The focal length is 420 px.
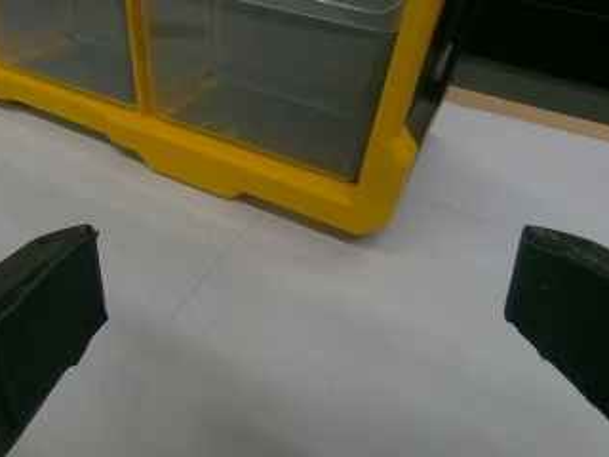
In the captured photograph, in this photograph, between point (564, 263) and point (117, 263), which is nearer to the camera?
point (564, 263)

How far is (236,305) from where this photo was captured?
160mm

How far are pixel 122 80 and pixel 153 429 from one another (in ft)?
0.541

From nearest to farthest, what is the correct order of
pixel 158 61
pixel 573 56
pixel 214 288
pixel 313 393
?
pixel 313 393 → pixel 214 288 → pixel 158 61 → pixel 573 56

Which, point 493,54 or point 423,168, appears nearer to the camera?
point 423,168

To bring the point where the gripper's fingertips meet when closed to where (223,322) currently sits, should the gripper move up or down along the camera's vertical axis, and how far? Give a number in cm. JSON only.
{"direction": "down", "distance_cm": 2.9}

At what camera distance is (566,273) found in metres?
0.082

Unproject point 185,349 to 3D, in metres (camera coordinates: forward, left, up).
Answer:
(0.143, 0.042, -0.043)

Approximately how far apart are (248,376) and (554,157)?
0.855 feet

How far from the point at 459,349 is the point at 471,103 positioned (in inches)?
11.49

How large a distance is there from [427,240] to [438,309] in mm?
42

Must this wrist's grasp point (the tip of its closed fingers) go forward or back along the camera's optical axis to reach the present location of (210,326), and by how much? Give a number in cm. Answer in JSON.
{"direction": "forward", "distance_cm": 3.9}

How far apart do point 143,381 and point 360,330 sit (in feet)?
0.263

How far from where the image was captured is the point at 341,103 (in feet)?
0.540

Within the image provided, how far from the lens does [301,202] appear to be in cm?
18.7

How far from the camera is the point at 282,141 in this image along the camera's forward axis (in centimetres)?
18.6

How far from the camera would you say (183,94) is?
0.192 metres

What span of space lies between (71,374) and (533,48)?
1718 millimetres

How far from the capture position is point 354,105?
0.533ft

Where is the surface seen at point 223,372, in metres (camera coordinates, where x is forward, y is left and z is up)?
(0.139, 0.028, -0.049)

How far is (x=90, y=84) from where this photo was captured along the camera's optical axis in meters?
0.212

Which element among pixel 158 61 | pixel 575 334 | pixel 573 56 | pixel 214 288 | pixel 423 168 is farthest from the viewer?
pixel 573 56

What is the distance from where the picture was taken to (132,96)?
0.205 m

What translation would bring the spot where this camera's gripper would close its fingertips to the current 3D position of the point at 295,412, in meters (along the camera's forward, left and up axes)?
(0.020, 0.002, -0.052)

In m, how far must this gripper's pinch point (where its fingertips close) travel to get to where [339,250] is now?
0.081

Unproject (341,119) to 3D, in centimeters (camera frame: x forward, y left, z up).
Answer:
(16.9, -1.5, 4.4)

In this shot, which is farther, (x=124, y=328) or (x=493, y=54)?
(x=493, y=54)
